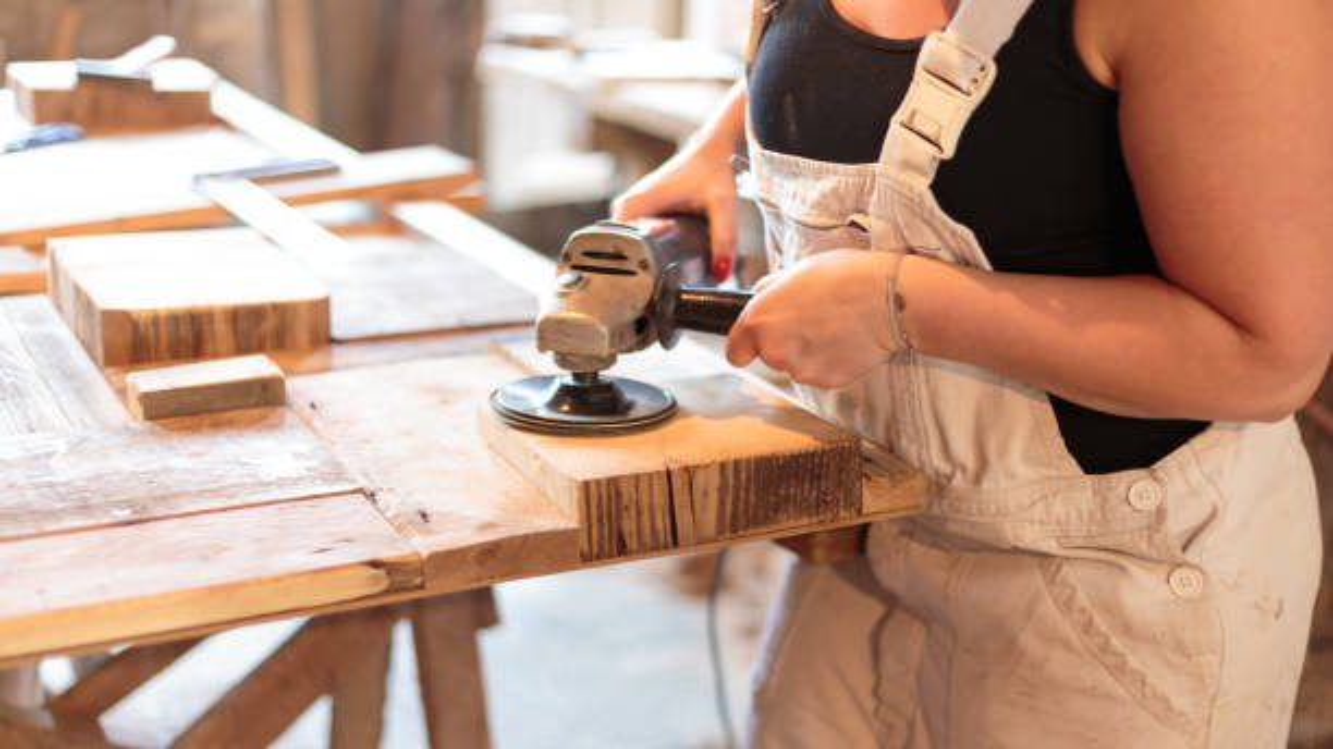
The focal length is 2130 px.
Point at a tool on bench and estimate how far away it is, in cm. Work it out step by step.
Position in the image: (615, 323)
Edges: (532, 430), (700, 218)
Apparent size = √((700 − 532)² + (430 − 218)²) = 270 px
Physical size ≈ 18.0 cm
Depth = focal length × physical size / apparent size = 2130 × 18.0 / 270 = 142.0 cm
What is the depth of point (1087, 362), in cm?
131.2
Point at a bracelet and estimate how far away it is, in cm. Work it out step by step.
Position in the image: (898, 305)
Edges: (896, 253), (900, 349)
Apparent size = √((900 − 896)² + (349 − 253)²) = 96 px
Physical size ≈ 6.1 cm
Depth = focal length × physical size / apparent size = 2130 × 6.1 / 96 = 135.3 cm
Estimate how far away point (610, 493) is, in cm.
133.6
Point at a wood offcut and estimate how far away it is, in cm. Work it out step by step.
Position in the image: (184, 297)
Edges: (51, 288), (327, 305)
Apparent size = √((327 − 51)² + (305 − 288)²) = 277 px
Physical size ≈ 21.6 cm
Depth = focal length × physical size / apparent size = 2130 × 21.6 / 277 = 166.1 cm
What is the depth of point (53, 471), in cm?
138.7
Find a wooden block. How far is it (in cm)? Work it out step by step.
Position in the image: (691, 471)
Edges: (499, 453), (857, 462)
Apparent size = √((857 − 499)² + (462 − 453)²) = 358 px
Physical size ≈ 23.1 cm
Depth = focal length × physical size / apparent size = 2130 × 23.1 / 358 = 137.4 cm
